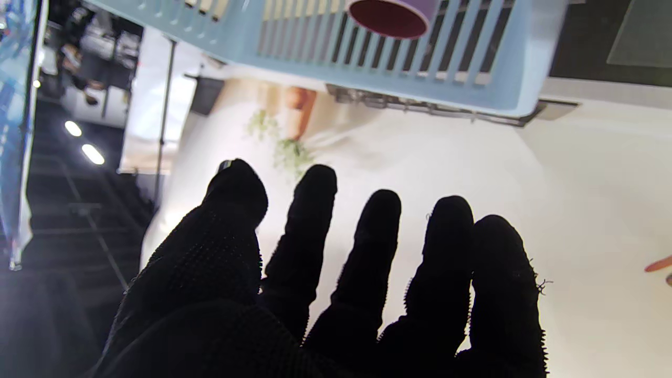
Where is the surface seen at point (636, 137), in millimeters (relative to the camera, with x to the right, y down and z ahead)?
(359, -66, 326)

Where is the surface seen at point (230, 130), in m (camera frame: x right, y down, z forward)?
(-0.292, -0.194, 0.876)

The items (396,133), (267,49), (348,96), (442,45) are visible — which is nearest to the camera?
(442,45)

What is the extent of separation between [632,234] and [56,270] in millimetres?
4123

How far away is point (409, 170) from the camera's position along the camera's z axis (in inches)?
20.57

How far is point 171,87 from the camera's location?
5.179 feet

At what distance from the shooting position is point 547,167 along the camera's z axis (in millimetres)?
378

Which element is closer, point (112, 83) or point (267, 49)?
point (267, 49)

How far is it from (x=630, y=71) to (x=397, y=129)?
0.318 meters

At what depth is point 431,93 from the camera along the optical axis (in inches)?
11.95

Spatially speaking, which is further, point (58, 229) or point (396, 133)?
point (58, 229)

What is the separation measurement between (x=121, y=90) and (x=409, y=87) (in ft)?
11.945

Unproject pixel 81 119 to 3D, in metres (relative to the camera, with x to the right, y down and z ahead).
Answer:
(-3.355, -1.015, 3.883)

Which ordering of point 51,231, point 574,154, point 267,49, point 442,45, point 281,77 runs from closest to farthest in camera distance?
point 442,45, point 574,154, point 267,49, point 281,77, point 51,231

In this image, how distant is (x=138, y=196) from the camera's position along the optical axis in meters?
4.233

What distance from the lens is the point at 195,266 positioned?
6.6cm

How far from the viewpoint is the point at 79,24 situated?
3014mm

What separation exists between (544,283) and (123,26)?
12.117 ft

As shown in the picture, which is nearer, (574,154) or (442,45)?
(442,45)

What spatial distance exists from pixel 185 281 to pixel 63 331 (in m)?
3.528

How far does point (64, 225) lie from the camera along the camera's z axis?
3382mm

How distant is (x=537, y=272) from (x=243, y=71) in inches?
34.42

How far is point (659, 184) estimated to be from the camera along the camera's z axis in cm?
30.9
